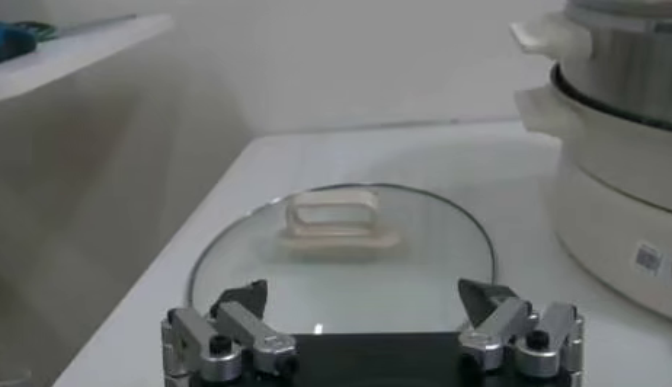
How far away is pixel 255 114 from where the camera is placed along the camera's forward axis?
0.766 m

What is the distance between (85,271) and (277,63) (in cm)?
62.3

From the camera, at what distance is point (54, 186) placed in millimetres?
903

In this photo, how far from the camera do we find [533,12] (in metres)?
0.629

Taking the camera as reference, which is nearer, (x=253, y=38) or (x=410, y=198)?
(x=410, y=198)

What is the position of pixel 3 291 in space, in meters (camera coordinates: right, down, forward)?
(-0.739, 0.218, 1.066)

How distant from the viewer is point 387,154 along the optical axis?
64.9 cm

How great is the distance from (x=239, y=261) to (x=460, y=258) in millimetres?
211

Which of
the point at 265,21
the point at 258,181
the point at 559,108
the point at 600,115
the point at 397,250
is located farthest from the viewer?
the point at 265,21

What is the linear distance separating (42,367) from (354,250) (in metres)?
1.087

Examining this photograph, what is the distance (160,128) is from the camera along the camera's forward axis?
2.644 ft

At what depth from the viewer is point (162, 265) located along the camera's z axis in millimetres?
488

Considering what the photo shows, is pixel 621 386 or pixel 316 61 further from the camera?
pixel 316 61

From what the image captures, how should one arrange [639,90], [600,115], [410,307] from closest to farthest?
[639,90] → [600,115] → [410,307]

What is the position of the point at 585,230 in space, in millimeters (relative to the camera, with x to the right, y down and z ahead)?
(196, 29, 373)

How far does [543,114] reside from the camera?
14.16 inches

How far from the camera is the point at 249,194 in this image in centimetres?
60.0

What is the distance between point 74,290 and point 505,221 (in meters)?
0.928

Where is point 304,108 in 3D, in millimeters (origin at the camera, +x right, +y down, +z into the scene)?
(-49, -134, 748)

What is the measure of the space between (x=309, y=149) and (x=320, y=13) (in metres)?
0.195

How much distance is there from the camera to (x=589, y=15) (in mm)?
311

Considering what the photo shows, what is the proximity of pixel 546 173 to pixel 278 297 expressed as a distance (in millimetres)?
340

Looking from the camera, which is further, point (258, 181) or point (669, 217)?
point (258, 181)
